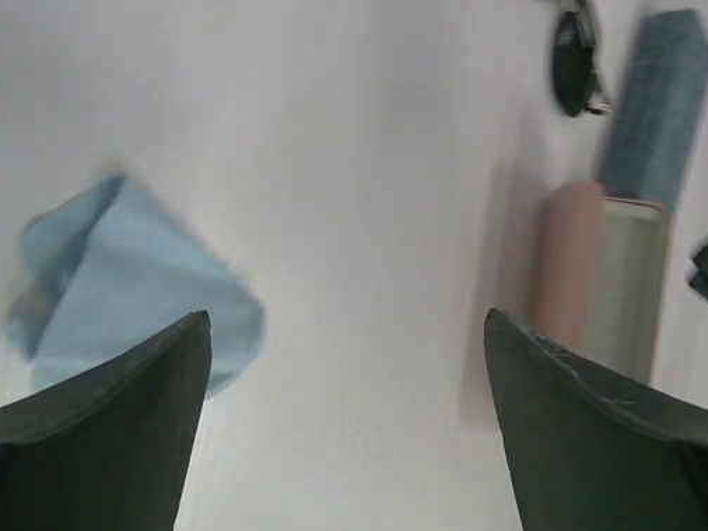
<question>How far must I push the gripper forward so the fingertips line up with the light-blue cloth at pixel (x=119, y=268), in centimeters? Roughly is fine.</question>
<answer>Approx. 3 cm.</answer>
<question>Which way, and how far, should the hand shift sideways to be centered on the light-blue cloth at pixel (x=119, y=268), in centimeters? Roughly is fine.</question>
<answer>That's 8 cm to the left.</answer>
